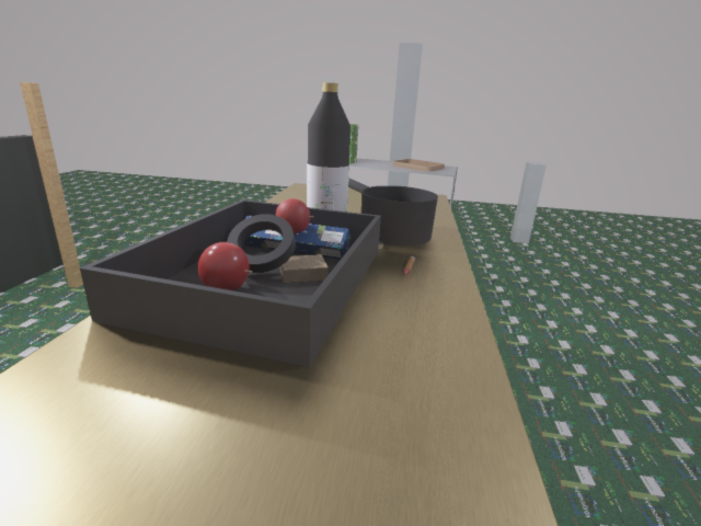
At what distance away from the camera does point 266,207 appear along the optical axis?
32.70 inches

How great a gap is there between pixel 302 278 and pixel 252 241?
18.1 centimetres

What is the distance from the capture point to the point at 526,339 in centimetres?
209.7

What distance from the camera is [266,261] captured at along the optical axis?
630mm

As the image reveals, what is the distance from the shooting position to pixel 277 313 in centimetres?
43.6

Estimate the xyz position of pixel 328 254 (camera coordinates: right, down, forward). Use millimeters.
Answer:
(-42, -15, 747)

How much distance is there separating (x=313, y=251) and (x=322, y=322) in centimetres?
29.0

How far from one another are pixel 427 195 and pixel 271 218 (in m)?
0.41

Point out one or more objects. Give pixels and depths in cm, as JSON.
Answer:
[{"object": "bottle", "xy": [329, 152], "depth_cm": 78.8}, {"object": "box", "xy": [305, 269], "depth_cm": 64.3}, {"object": "pot", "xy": [399, 216], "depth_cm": 82.4}]

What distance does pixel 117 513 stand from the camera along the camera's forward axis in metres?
0.28

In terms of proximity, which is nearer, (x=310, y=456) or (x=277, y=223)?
(x=310, y=456)

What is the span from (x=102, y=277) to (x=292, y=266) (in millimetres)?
264

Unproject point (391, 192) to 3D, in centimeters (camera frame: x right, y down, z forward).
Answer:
(10.0, -17.2, 97.0)

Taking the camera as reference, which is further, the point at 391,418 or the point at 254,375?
the point at 254,375

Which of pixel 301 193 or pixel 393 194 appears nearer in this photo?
pixel 393 194

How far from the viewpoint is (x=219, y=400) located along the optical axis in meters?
0.39

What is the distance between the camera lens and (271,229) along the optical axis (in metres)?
0.70

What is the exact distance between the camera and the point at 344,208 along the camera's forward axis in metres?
0.85
